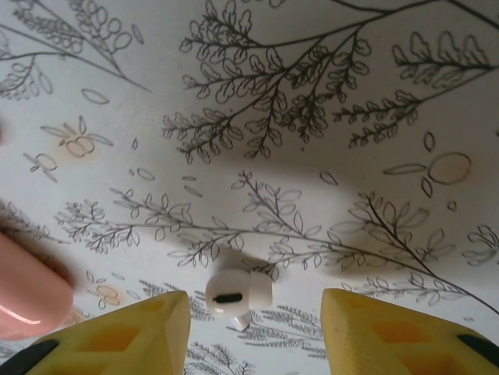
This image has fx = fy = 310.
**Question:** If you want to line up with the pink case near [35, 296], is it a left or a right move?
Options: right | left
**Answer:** left

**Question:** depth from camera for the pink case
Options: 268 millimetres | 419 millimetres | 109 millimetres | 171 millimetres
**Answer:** 109 millimetres

